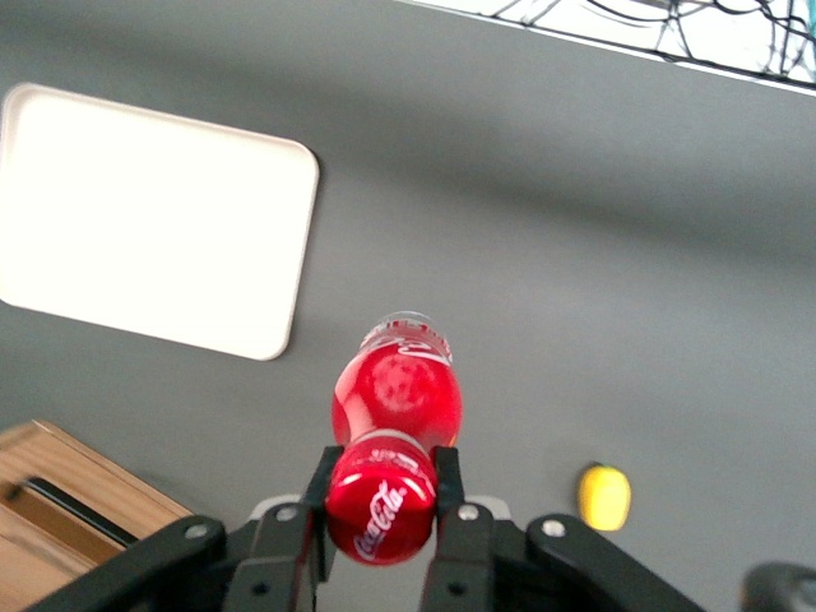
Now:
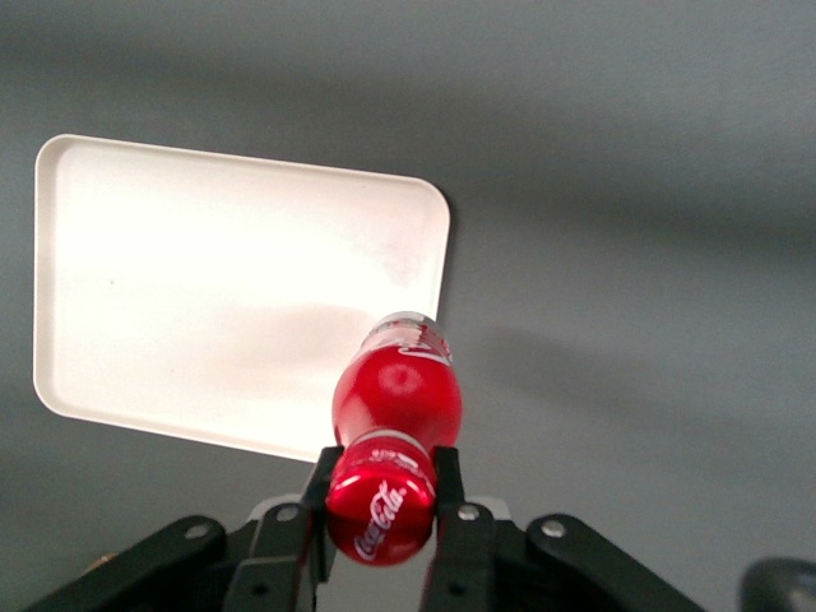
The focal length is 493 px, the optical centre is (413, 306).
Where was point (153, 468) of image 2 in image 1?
[78, 351]
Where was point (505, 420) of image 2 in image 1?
[348, 325]
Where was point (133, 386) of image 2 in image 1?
[67, 284]
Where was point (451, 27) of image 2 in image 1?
[324, 38]
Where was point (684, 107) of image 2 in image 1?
[479, 110]
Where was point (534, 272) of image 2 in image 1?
[373, 217]
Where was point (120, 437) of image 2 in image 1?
[53, 325]
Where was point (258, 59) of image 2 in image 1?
[183, 45]
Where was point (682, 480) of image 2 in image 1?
[472, 377]
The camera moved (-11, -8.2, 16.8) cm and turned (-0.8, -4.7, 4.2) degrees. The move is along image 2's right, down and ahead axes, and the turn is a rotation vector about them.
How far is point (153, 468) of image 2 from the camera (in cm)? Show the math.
Same point in image 1: (78, 351)
Lens distortion: small
With the camera's turn undone = (78, 351) rotated by (0.8, 4.7, -4.2) degrees = (138, 364)
Shift in y = 364 - 468 = -104 px
Pixels from centre = 364 - 306 = 58 px
Depth = (focal length * move down - pixels from centre * move ahead) / shift = (493 * (-8.2) - 58 * 16.8) / (-104) = (-4042.6 - 974.4) / (-104) = -5017 / (-104) = 48.2 cm
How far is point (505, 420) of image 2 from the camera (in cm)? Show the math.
Same point in image 1: (348, 325)
Lens distortion: small
With the camera's turn undone = (348, 325) rotated by (0.8, 4.7, -4.2) degrees = (390, 321)
Shift in x = 390 - 505 = -115 px
Pixels from centre = 390 - 413 = -23 px
Depth = (focal length * move right - pixels from centre * move ahead) / shift = (493 * (-11) - (-23) * 16.8) / (-115) = (-5423 - (-386.4)) / (-115) = -5036.6 / (-115) = 43.8 cm
